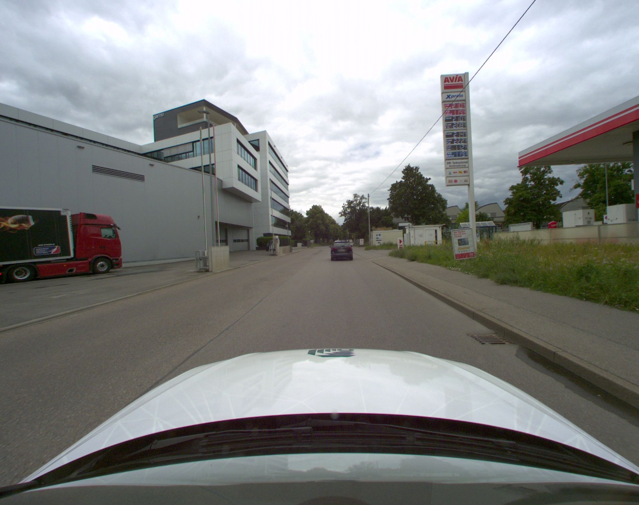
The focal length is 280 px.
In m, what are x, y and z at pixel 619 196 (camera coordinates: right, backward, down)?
(62.89, -57.00, -11.54)

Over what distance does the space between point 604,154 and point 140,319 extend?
21271mm

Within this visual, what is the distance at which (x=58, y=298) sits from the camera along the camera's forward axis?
931 centimetres

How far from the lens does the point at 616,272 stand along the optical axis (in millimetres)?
5570

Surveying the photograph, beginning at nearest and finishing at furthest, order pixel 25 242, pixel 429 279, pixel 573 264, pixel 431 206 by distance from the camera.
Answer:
1. pixel 573 264
2. pixel 429 279
3. pixel 25 242
4. pixel 431 206

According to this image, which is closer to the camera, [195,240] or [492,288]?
[492,288]

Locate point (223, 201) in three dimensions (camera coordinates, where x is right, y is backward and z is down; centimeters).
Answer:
(-1199, -3554, -639)

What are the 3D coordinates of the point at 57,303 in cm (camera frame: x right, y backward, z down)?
(-731, -816, 140)

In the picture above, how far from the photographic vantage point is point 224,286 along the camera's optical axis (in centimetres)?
1058

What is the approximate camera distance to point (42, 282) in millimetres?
14849

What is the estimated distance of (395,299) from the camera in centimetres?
725

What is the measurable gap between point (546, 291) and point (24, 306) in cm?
1319

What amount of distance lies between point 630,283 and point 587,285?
1.89 feet

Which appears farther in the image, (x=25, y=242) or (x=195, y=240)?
(x=195, y=240)

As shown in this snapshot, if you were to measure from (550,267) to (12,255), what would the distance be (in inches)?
910

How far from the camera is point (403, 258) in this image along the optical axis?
62.4 ft

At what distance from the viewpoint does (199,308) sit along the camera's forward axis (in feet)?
23.0

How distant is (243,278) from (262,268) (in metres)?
4.99

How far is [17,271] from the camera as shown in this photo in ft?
49.9

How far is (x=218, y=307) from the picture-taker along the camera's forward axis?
282 inches

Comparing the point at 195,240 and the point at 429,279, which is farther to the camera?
the point at 195,240

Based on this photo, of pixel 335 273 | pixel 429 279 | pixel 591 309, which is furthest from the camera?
pixel 335 273

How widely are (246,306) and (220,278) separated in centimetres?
652
